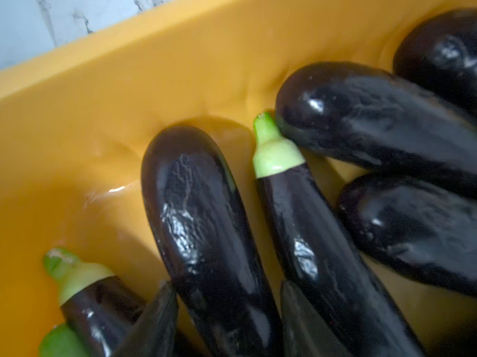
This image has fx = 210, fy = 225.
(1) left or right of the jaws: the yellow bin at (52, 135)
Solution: Left
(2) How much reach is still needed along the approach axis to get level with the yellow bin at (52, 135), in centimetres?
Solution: ~1.3 centimeters
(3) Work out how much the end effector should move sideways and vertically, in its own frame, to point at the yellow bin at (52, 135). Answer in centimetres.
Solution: 6.5 centimeters left, then 6.5 centimeters up
